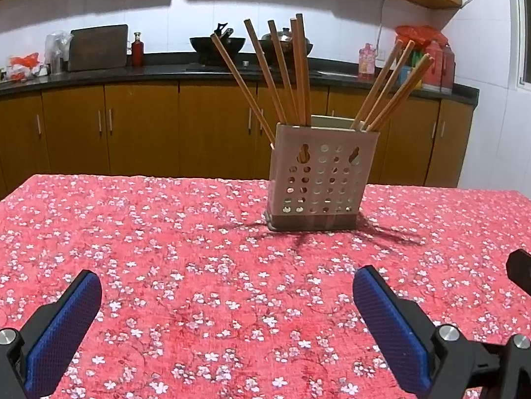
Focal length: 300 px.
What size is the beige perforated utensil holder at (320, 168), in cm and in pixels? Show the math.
True size: about 15.7 cm
Edge pixels: (315, 230), (328, 116)
Size in pixels = sqrt((328 - 315)^2 + (230 - 116)^2) = 115 px
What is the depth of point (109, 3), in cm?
167.5
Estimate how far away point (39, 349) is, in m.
0.058
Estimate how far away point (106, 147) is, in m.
1.491
